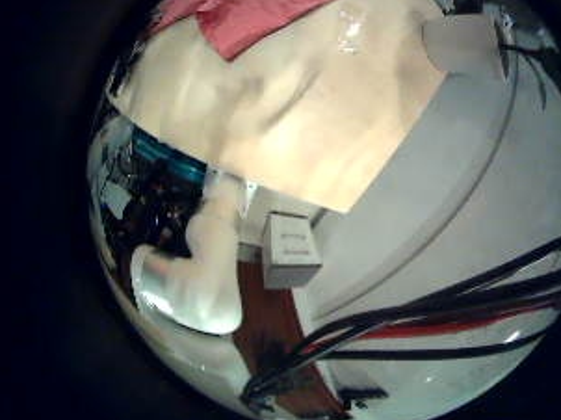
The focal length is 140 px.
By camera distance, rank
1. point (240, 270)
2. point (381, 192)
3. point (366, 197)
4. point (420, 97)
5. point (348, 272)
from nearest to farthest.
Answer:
point (420, 97)
point (381, 192)
point (366, 197)
point (348, 272)
point (240, 270)

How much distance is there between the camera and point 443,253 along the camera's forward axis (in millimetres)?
342

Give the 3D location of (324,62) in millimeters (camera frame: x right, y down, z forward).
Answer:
(50, -263, 155)

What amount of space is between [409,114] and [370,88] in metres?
0.15

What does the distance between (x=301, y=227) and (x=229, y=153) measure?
108.7cm

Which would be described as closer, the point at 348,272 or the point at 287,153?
the point at 287,153

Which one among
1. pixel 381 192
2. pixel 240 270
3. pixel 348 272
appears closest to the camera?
pixel 381 192

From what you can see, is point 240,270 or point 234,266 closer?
point 234,266

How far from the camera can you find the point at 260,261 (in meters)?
1.69

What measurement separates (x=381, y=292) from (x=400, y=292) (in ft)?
0.39

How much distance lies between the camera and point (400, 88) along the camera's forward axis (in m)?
0.15

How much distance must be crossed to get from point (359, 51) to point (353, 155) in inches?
9.46

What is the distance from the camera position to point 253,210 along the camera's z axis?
135.6cm

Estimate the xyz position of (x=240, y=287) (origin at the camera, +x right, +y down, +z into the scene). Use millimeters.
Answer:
(-432, 744, 1360)

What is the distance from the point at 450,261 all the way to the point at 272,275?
1147mm

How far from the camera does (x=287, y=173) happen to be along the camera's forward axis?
12.65 inches

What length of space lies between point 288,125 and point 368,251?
0.85m

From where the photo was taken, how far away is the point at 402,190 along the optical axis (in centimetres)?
56.3

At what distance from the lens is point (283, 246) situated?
44.90 inches

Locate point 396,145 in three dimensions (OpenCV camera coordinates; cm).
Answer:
(30.3, -16.7, 25.6)

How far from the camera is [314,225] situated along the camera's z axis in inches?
52.29

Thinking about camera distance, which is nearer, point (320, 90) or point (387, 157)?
point (320, 90)

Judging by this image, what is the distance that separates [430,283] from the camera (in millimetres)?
384
